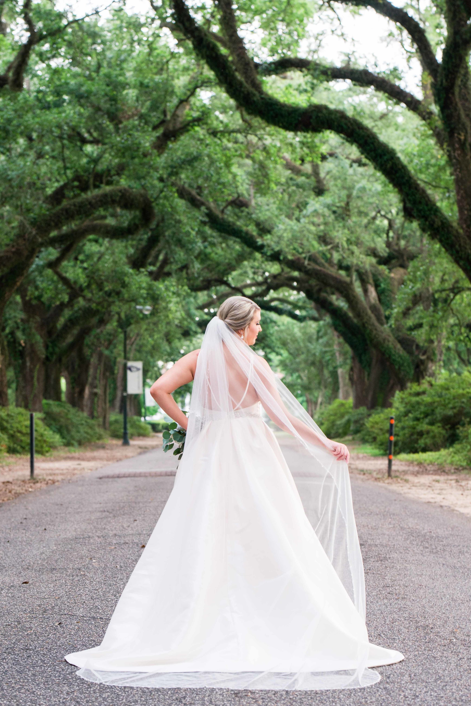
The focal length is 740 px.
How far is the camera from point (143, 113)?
2052cm

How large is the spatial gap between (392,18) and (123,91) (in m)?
7.34

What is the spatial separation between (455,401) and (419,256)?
193 inches

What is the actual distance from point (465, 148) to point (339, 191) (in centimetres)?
1138

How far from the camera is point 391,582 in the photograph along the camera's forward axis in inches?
229

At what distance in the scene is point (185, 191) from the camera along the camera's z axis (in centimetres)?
2693

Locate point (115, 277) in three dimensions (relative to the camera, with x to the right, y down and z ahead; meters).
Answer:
(-3.98, -2.50, 24.50)

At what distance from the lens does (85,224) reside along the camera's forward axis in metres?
22.9

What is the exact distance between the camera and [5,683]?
354 centimetres

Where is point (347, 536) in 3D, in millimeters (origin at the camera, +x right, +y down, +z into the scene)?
(672, 1105, 4460)

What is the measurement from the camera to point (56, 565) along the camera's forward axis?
6.47m

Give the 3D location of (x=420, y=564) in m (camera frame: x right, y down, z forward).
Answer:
(1.63, 1.86, 6.55)

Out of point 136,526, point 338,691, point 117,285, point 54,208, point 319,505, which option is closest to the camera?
point 338,691

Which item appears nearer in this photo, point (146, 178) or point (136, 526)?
point (136, 526)

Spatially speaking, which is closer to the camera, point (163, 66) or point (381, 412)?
point (163, 66)

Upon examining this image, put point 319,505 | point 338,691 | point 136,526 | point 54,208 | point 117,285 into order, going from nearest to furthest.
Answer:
point 338,691
point 319,505
point 136,526
point 54,208
point 117,285

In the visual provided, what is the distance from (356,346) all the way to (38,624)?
28.5 meters

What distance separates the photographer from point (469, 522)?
930cm

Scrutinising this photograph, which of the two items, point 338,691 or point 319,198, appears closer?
point 338,691

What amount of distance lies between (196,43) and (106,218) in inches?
343

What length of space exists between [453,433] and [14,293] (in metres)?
14.8

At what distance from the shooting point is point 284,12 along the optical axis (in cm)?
2035

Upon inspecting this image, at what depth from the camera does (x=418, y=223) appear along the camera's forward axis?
17599 millimetres
